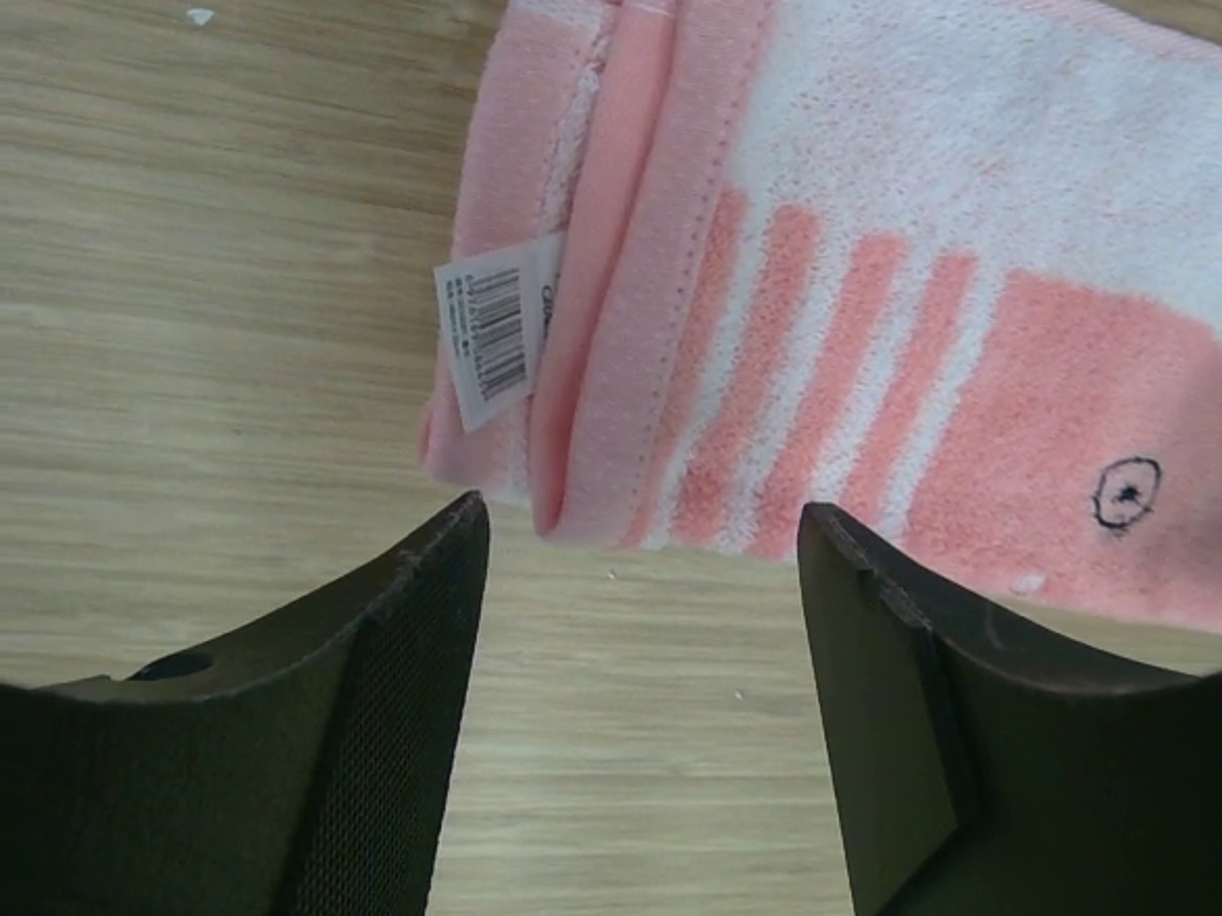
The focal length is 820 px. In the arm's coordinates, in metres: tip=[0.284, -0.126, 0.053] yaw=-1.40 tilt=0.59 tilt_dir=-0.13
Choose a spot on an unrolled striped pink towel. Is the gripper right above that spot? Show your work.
Unrolled striped pink towel: pixel (950, 250)
Going straight down, the gripper lands at: (627, 472)
Error right in the image ≈ 0.070 m
Error up in the image ≈ 0.045 m
Image right, in the arm's axes = (cos(yaw), sin(yaw)) = (cos(-1.40), sin(-1.40)) = (0.170, -0.985)
Image up, in the arm's axes = (-sin(yaw), cos(yaw)) = (0.985, 0.170)
Move = error right × image right + error up × image up = 0.070 × (0.170, -0.985) + 0.045 × (0.985, 0.170) = (0.056, -0.061) m
Target = tip + move = (0.284, -0.126) + (0.056, -0.061) = (0.340, -0.187) m
Distance to move = √(0.056² + (-0.061)²) = 0.083 m
Lined up (within 0.02 m)? 0.083 ≥ 0.02, so no
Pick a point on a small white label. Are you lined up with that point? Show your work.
Small white label: pixel (496, 296)
Going straight down, the gripper lands at: (627, 472)
Error right in the image ≈ -0.025 m
Error up in the image ≈ 0.038 m
Image right, in the arm's axes = (cos(yaw), sin(yaw)) = (cos(-1.40), sin(-1.40)) = (0.170, -0.985)
Image up, in the arm's axes = (-sin(yaw), cos(yaw)) = (0.985, 0.170)
Move = error right × image right + error up × image up = -0.025 × (0.170, -0.985) + 0.038 × (0.985, 0.170) = (0.033, 0.031) m
Target = tip + move = (0.284, -0.126) + (0.033, 0.031) = (0.317, -0.095) m
Distance to move = √(0.033² + 0.031²) = 0.045 m
Lined up (within 0.02 m)? 0.045 ≥ 0.02, so no
